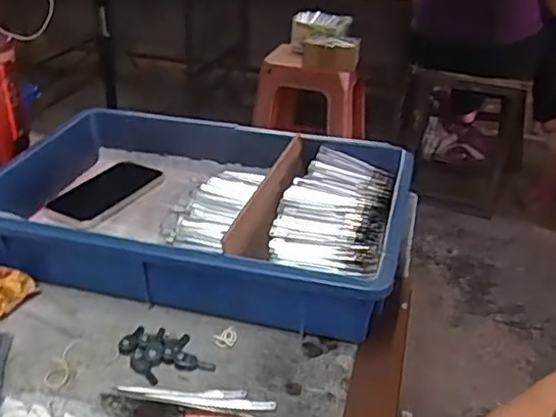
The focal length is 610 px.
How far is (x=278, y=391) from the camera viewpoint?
48.7 centimetres

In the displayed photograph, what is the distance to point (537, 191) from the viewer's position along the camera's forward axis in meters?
1.767

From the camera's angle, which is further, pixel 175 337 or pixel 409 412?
pixel 409 412

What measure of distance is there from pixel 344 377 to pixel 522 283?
1.178 m

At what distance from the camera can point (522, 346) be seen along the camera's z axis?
1378 millimetres

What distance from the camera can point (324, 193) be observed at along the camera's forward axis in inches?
25.21

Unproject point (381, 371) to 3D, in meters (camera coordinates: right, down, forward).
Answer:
(0.086, 0.136, 0.512)

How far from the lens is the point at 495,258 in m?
1.672

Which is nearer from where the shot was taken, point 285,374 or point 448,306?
point 285,374

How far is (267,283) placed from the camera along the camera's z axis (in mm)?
508

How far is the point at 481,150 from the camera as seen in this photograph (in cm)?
208.7

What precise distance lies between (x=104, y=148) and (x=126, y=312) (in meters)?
0.308

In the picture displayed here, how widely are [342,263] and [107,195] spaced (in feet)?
0.995

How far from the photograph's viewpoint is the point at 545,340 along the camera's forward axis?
4.573ft

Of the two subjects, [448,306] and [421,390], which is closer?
[421,390]

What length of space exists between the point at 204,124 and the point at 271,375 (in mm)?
362

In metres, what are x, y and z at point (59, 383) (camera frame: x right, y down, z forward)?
(-0.177, 0.142, 0.488)

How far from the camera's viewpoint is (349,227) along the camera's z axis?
615 millimetres

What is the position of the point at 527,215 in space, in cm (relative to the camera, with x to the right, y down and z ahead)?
(71.0, 1.9, 175.8)

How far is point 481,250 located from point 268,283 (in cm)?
132.4

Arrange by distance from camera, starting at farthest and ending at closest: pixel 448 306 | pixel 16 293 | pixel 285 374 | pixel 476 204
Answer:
pixel 476 204 > pixel 448 306 > pixel 16 293 > pixel 285 374

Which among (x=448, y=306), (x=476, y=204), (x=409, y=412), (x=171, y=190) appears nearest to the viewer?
(x=171, y=190)

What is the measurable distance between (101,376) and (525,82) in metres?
1.412
